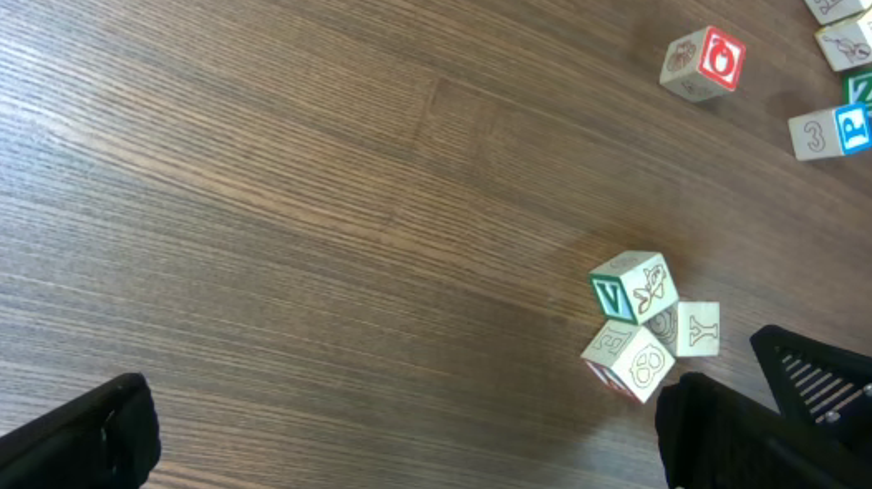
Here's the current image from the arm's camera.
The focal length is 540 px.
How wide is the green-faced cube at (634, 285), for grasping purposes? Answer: 4.0 cm
